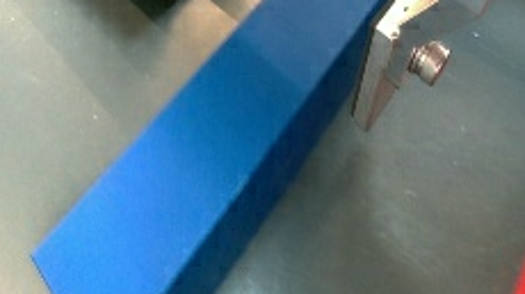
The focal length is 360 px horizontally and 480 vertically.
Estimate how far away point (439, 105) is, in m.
0.162
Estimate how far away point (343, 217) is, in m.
0.142
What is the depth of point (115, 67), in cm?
18.2
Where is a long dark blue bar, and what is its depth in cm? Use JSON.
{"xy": [135, 263], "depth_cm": 10.2}
